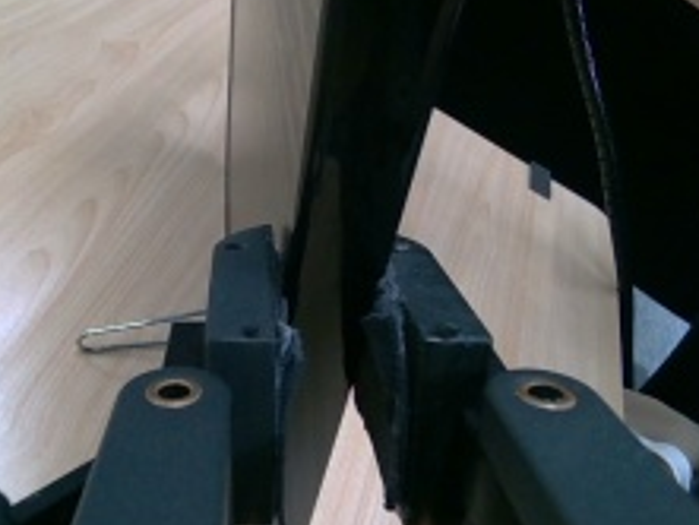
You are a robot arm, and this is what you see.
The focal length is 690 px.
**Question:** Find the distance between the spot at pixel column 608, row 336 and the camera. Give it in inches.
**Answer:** Its depth is about 20.8 in.

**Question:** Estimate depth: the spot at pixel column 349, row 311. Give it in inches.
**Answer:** About 3.6 in from the camera.

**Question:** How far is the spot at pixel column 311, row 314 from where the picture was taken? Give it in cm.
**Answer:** The camera is 9.3 cm from the spot at pixel column 311, row 314.

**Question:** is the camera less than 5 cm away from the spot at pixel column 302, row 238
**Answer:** Nope

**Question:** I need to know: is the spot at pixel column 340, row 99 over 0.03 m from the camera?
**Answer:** Yep

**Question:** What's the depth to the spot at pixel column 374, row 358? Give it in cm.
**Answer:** Approximately 8.8 cm.

